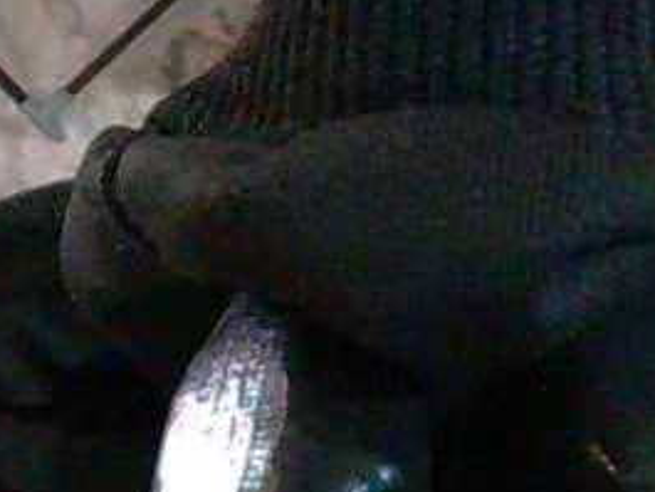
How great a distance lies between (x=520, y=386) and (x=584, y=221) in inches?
0.42

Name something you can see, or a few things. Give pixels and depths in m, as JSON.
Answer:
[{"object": "black knit", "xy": [530, 18], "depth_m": 0.062}]

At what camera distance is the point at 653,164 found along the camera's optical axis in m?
0.06

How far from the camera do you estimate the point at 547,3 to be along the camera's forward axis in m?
0.06

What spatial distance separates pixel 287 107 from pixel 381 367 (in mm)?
19

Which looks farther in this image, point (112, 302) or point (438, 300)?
point (112, 302)

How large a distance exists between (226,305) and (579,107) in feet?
0.10

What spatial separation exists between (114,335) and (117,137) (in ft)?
0.06

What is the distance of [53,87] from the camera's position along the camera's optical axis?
133.9cm

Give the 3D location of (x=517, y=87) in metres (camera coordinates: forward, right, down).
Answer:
(0.062, 0.012, -0.010)

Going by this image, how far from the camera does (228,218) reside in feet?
0.21

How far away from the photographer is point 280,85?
0.07 meters

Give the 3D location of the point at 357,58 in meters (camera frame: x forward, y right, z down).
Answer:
(0.065, 0.002, -0.012)

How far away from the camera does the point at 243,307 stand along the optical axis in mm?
67

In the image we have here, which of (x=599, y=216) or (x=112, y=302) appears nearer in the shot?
(x=599, y=216)

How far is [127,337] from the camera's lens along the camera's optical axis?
96 millimetres

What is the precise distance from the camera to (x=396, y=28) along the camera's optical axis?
0.209 ft

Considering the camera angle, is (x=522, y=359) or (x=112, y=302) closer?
(x=522, y=359)
